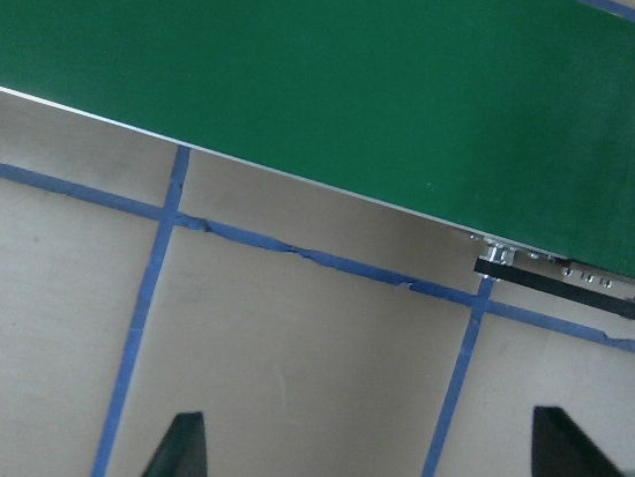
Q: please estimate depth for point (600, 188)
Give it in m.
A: Around 0.322 m.
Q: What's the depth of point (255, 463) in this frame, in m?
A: 0.406 m or so.
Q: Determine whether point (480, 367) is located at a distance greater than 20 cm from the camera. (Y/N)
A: Y
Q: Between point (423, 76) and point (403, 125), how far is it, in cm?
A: I get 3.1 cm.
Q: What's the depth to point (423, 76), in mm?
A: Somewhere near 313 mm.
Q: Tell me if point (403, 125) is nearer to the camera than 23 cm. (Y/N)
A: N
